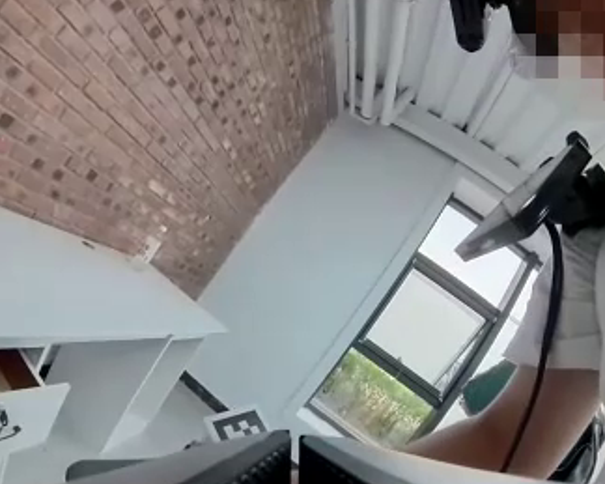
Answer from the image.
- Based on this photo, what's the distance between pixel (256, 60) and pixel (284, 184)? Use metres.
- 1.13 m or so.
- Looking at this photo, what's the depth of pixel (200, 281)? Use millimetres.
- About 2117 mm from the camera.
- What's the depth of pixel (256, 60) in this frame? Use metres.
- Approximately 1.39 m.
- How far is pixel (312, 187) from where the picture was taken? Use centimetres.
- Depth: 238 cm.
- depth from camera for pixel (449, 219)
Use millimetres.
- Approximately 2529 mm.
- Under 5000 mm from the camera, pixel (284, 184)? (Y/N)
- Y.
